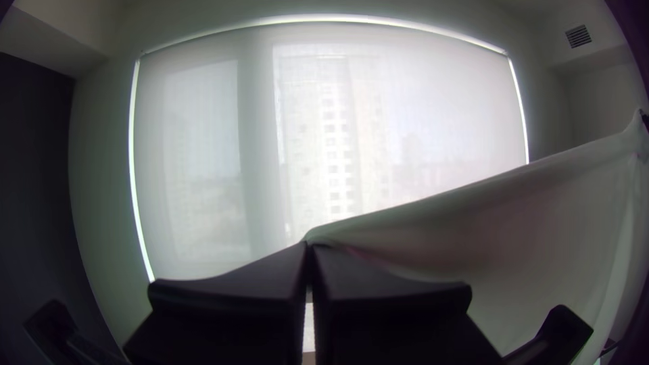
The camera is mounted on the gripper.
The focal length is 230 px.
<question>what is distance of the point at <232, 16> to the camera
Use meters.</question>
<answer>0.680 m</answer>
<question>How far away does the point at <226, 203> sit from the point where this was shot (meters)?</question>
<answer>0.787 m</answer>
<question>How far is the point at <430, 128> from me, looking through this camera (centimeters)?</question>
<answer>76.0 cm</answer>
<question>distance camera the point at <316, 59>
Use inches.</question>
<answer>28.5 in</answer>
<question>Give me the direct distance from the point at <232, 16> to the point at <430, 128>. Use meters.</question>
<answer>0.866 m</answer>
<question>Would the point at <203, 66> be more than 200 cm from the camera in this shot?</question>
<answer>No</answer>
